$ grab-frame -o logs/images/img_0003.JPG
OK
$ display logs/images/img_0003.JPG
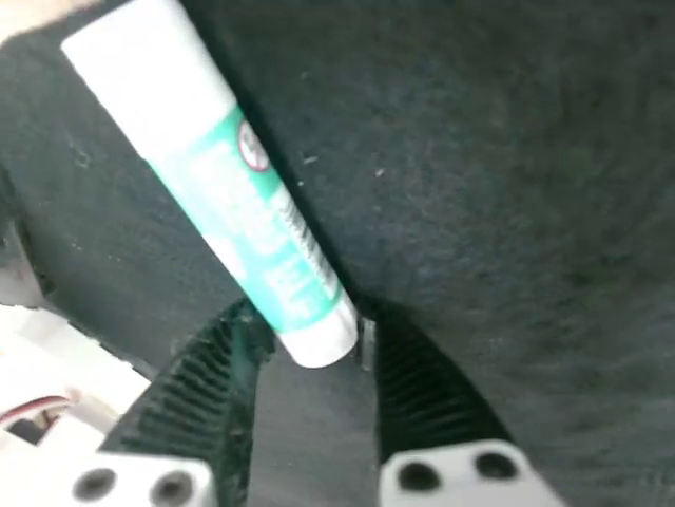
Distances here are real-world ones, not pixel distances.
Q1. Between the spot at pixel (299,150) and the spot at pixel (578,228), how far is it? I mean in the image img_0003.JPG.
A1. Roughly 5.5 centimetres.

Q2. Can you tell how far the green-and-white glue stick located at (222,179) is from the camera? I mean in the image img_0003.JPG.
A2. I'd say 9.4 centimetres.

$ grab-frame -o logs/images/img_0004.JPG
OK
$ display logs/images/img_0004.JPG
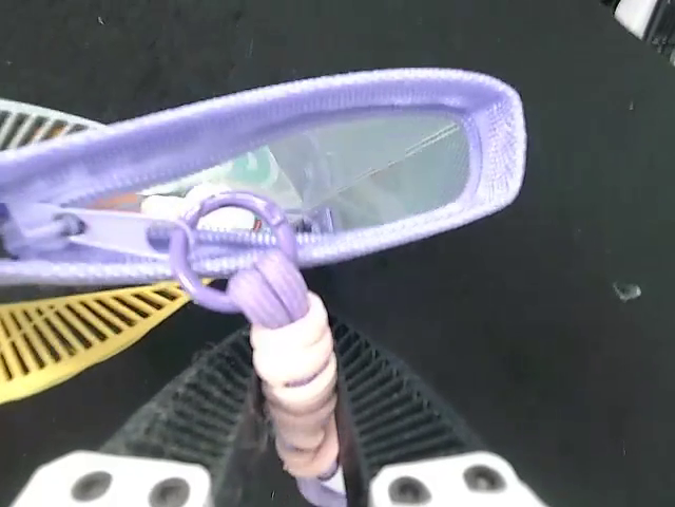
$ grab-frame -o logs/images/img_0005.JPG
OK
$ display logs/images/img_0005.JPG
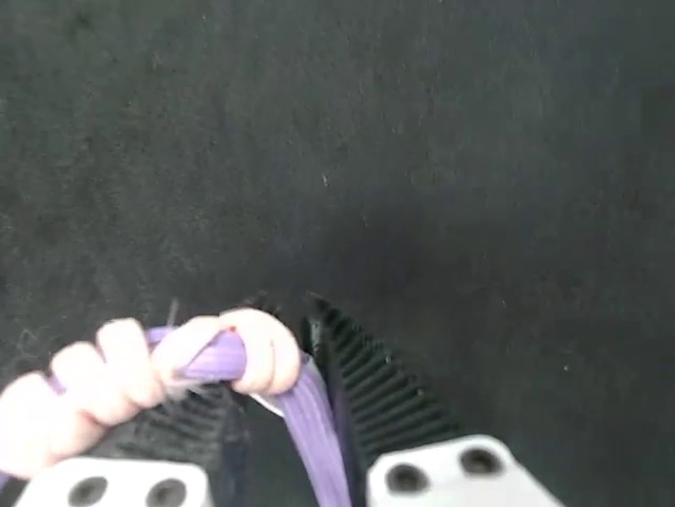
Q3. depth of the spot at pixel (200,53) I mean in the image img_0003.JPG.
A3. 8.6 centimetres, roughly.

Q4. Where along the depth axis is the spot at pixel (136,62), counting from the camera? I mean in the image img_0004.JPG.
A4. Its depth is about 29.6 centimetres.

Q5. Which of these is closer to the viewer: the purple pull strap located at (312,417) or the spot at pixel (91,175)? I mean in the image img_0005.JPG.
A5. The purple pull strap located at (312,417), I think.

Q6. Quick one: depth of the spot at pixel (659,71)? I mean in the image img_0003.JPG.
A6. Around 6.8 centimetres.

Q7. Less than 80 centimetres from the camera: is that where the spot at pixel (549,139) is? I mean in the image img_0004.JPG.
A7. Yes.

